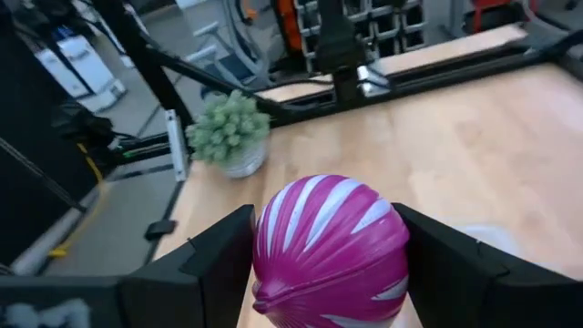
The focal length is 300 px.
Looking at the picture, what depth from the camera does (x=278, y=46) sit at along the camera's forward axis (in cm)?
265.9

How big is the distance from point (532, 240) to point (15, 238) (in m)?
2.753

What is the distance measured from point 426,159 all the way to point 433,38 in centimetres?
240.7

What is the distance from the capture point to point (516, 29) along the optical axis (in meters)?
0.646

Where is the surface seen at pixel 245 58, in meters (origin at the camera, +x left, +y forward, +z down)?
(0.344, 2.140, -0.783)

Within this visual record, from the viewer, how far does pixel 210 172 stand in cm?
60.6

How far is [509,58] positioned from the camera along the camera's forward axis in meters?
0.546

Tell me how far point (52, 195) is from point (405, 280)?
2.758 m

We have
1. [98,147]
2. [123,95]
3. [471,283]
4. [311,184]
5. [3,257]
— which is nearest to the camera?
[471,283]

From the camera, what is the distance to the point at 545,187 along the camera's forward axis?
36.8cm

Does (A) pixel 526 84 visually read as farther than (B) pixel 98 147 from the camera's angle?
No

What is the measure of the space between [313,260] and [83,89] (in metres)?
4.262

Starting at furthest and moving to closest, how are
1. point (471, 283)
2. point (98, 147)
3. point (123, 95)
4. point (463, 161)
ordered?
point (123, 95) → point (98, 147) → point (463, 161) → point (471, 283)

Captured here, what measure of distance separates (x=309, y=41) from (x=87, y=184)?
82.06 inches

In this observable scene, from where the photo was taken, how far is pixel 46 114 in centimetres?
211.5

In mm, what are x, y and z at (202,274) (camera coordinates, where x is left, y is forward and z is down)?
(18, 59, 22)

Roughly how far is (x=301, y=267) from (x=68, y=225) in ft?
8.915

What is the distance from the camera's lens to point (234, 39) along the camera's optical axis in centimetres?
213.6

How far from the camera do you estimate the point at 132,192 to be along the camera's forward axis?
2.217m

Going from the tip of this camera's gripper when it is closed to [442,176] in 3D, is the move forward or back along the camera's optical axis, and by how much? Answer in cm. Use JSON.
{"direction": "forward", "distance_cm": 31.7}

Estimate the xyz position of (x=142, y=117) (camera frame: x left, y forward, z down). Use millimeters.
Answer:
(1603, 3137, -519)

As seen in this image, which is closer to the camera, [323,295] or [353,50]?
[323,295]

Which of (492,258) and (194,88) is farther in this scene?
(194,88)

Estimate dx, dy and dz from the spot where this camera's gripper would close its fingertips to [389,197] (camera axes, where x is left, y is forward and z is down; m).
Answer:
(-0.130, 0.319, 0.026)

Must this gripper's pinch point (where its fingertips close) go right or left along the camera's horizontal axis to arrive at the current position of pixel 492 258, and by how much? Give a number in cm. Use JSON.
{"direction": "right", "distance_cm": 3.4}

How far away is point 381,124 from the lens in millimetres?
553

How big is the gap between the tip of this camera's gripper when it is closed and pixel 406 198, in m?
0.344
